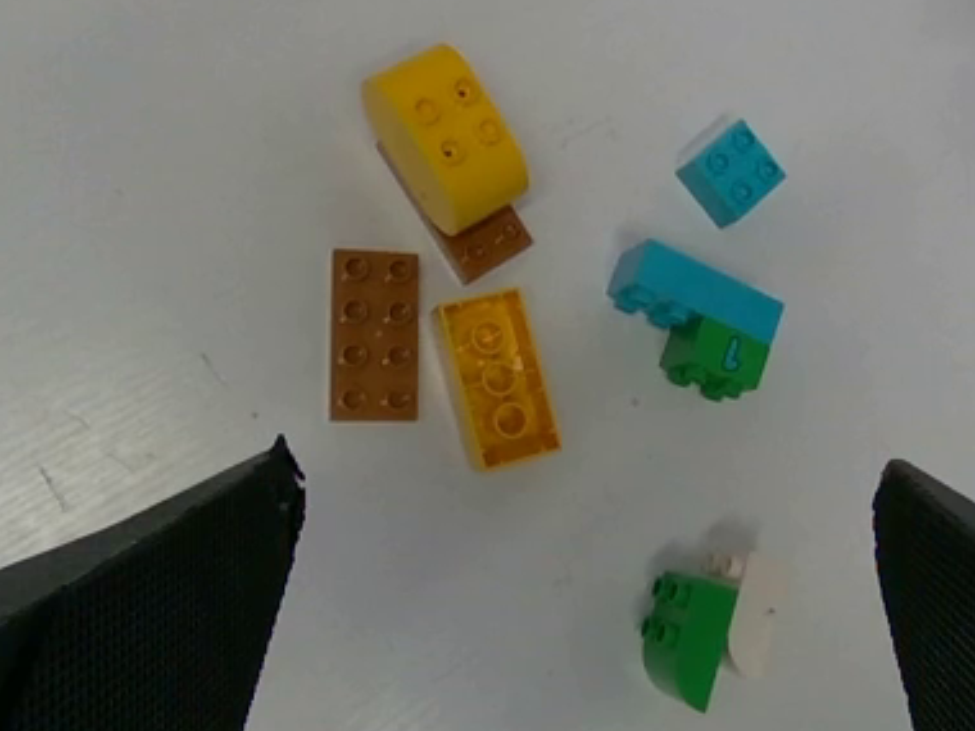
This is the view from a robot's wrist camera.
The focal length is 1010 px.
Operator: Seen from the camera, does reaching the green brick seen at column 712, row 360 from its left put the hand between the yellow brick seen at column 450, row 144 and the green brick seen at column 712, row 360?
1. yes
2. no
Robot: 1
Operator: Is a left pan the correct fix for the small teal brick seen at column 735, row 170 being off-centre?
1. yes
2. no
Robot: 2
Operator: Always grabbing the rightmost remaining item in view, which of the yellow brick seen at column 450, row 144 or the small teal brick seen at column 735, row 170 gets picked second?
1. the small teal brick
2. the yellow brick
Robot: 2
